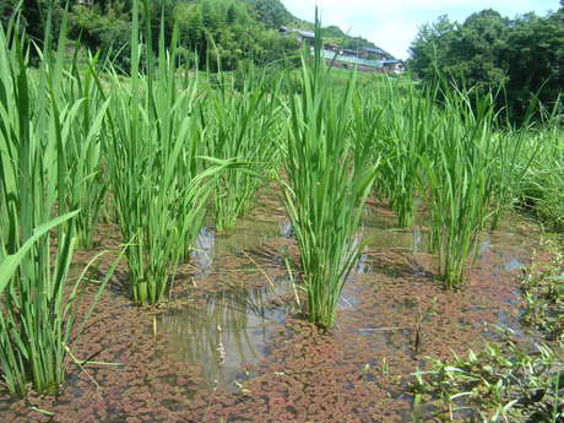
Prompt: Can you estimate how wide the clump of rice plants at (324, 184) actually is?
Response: Around 0.21 m across.

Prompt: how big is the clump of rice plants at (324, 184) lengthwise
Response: 0.72 m, roughly.

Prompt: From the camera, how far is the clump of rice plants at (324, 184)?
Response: The camera is 1.62 m from the clump of rice plants at (324, 184).

